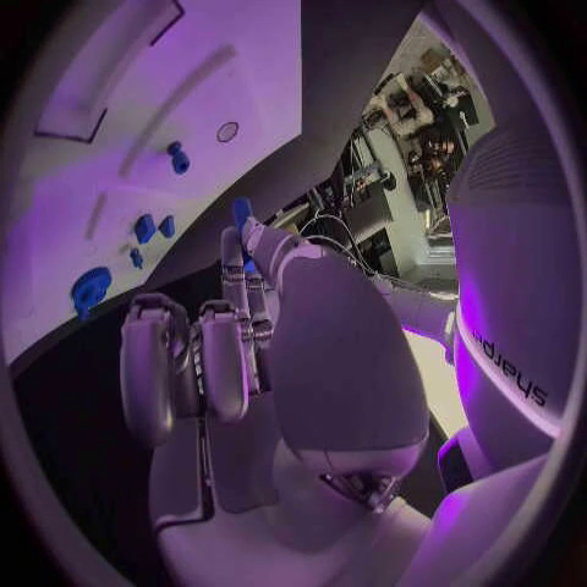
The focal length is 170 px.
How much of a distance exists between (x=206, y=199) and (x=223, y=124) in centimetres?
11.6

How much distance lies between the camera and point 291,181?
1.267 feet

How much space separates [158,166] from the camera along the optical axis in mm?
94

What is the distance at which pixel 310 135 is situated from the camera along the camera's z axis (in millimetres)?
218

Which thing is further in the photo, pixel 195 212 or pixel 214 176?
pixel 195 212

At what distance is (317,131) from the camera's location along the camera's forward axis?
0.716 feet

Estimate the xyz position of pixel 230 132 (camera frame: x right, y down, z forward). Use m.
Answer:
(-0.055, -0.121, 0.121)

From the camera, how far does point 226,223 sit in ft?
1.168

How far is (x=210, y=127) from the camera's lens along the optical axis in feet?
0.329

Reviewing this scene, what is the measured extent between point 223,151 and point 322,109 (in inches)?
5.55

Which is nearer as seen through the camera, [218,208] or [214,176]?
[214,176]

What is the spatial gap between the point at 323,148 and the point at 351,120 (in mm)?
83

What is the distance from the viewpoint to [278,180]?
0.326m

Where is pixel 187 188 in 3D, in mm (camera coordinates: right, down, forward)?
(-114, -94, 151)

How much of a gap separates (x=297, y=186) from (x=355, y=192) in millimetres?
1197

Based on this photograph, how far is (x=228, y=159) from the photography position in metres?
0.157

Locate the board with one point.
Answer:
[185, 86]

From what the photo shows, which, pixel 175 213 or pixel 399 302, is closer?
pixel 175 213
